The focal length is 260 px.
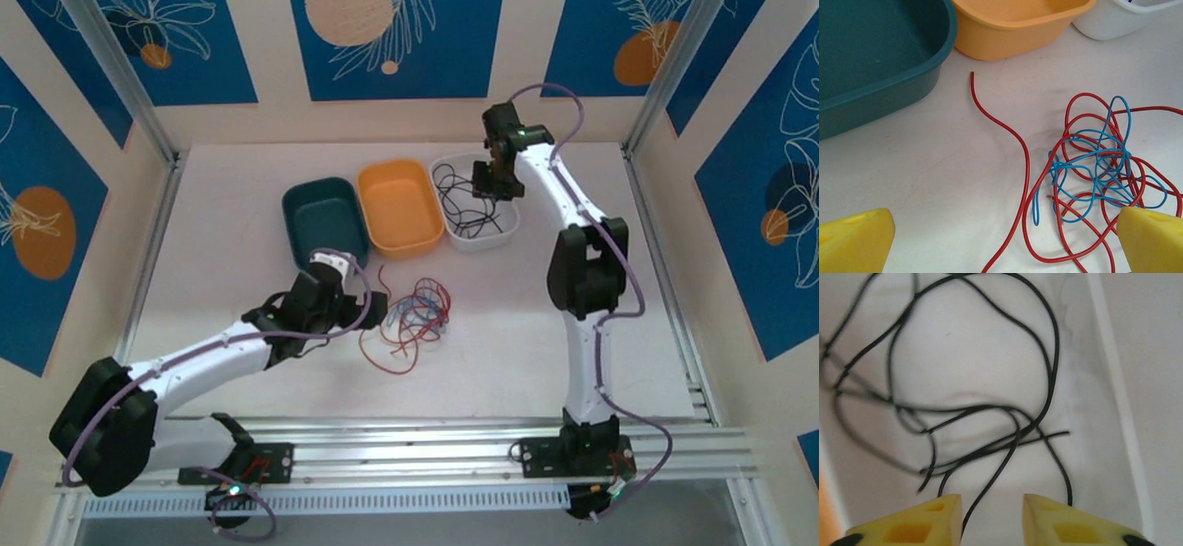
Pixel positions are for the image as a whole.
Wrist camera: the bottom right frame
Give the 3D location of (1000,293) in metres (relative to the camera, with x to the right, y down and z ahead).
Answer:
(-0.001, -0.080, 0.181)

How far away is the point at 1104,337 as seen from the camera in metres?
0.12

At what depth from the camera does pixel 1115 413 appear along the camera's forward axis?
0.424 ft

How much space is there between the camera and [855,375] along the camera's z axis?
18.4cm

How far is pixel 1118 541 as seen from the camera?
6.2cm

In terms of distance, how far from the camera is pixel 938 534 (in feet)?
0.21

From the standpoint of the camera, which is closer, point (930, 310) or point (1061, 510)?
point (1061, 510)

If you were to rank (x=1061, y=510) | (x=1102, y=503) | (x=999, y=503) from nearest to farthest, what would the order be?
(x=1061, y=510), (x=1102, y=503), (x=999, y=503)

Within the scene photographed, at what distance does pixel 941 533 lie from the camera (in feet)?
0.21

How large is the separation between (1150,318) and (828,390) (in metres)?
0.21

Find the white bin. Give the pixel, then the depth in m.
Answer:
(1110,389), 0.128 m

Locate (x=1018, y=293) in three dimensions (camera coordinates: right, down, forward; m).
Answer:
(0.012, -0.080, 0.180)

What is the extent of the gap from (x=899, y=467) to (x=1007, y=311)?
140mm

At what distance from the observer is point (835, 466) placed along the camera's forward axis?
0.463ft

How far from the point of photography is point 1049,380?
0.18 m

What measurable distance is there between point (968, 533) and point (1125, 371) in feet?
0.55

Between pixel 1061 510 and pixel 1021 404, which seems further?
pixel 1021 404

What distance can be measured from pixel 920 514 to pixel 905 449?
0.434ft
